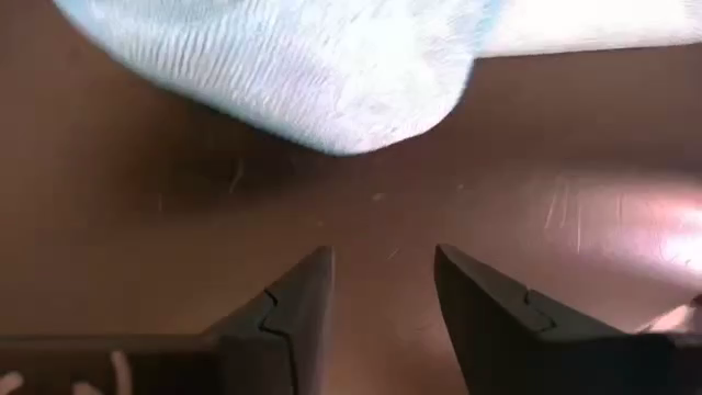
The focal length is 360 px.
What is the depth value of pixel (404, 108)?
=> roughly 14.9 centimetres
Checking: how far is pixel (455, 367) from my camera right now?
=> roughly 22.4 centimetres
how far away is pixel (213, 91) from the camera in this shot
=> roughly 12.5 centimetres
